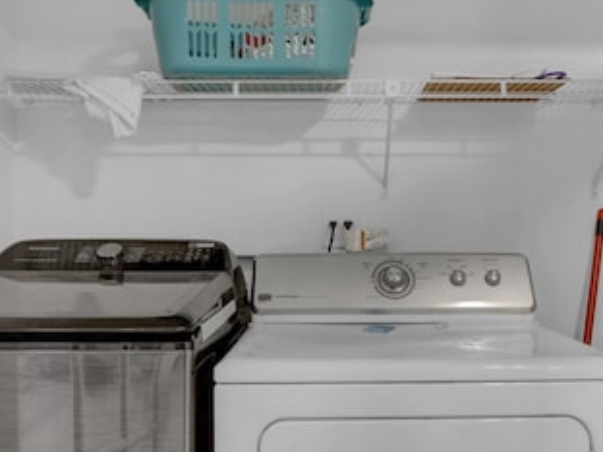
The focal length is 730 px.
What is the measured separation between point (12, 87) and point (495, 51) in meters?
1.54

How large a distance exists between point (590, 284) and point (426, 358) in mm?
1100

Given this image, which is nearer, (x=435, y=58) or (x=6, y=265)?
(x=6, y=265)

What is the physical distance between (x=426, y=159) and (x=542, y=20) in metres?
0.63

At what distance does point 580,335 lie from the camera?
8.18 ft

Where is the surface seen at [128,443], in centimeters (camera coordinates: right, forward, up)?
(-33, 143, -42)

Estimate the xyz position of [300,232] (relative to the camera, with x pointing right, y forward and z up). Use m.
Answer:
(0.00, 2.49, -0.02)

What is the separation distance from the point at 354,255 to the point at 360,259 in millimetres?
21

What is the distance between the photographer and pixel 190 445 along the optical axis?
1.44 metres

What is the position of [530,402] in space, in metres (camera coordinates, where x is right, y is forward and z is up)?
(0.47, 1.46, -0.36)

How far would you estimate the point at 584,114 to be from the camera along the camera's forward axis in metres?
2.49

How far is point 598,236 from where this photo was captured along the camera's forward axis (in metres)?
2.40

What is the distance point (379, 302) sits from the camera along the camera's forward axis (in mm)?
2006

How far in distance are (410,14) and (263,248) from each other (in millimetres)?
948

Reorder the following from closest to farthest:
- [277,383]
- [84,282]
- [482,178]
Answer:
1. [277,383]
2. [84,282]
3. [482,178]

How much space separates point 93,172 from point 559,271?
5.33ft

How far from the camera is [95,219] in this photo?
2.53 meters

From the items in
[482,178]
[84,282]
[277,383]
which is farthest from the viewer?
[482,178]

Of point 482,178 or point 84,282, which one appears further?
point 482,178

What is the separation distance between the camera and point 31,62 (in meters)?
2.55

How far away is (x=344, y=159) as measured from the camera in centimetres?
250

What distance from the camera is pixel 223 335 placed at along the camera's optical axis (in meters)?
1.82

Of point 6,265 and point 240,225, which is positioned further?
point 240,225
